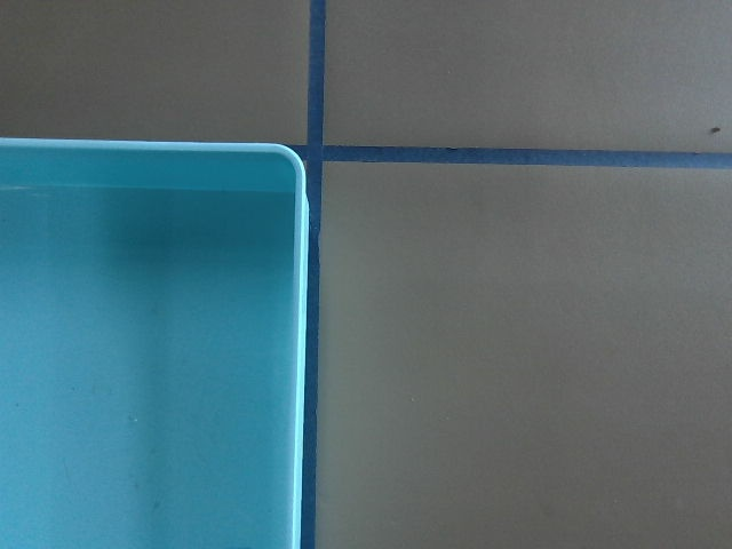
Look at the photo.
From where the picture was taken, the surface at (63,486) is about 35 cm away.
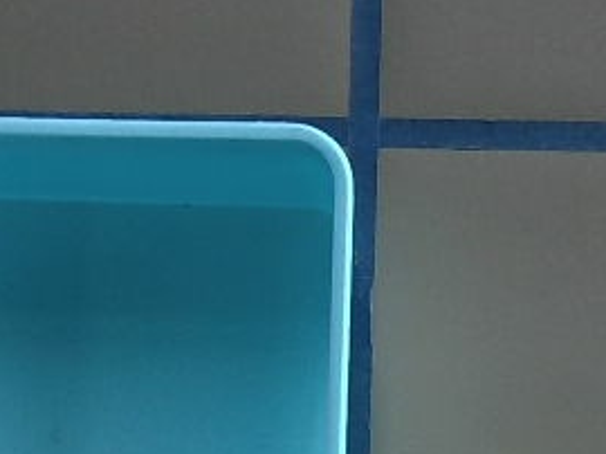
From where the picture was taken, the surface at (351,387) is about 35 cm away.
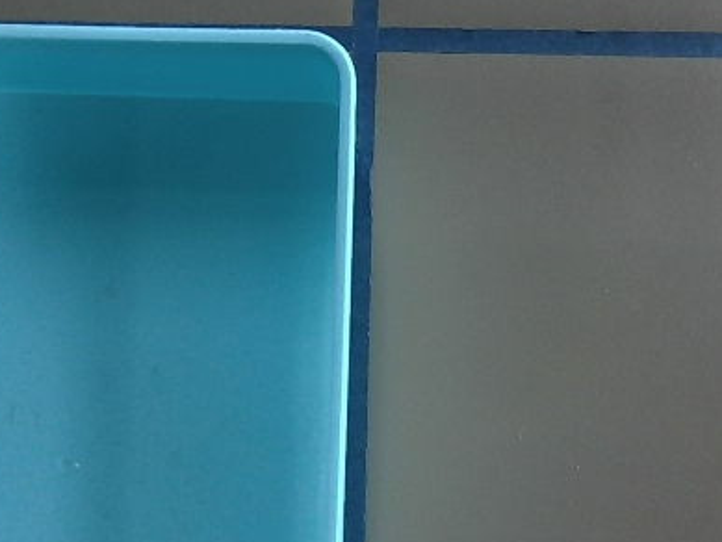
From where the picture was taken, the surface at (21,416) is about 37 cm away.
